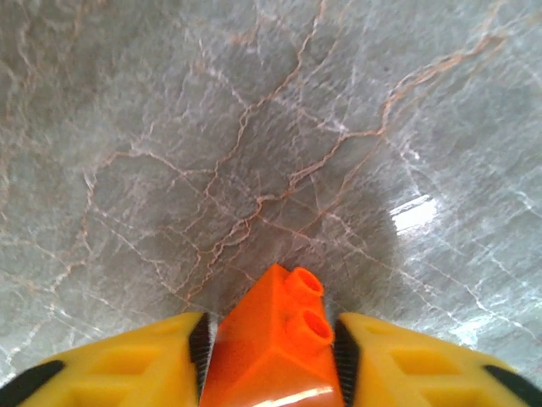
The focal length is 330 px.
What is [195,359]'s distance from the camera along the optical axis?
0.08 metres

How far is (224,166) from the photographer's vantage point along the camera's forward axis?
3.22 inches

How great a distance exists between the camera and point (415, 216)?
85 millimetres

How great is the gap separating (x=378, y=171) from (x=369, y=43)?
29 mm

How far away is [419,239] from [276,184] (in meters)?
0.04

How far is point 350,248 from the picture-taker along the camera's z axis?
88mm

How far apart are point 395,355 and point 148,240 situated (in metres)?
0.07

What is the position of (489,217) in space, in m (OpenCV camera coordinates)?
(0.057, 0.003, 0.084)

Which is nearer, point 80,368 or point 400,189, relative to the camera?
point 80,368

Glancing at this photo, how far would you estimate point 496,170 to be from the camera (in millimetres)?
80

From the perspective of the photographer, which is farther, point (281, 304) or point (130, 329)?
point (130, 329)

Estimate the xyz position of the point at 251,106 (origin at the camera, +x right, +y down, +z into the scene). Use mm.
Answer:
(-4, -23, 77)

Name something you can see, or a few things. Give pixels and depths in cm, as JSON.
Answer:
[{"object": "orange lego", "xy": [275, 334], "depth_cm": 6.9}]

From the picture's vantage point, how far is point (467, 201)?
0.08 metres

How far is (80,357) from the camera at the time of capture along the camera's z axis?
0.07 meters

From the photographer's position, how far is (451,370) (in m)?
0.06

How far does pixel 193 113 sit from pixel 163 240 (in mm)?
35
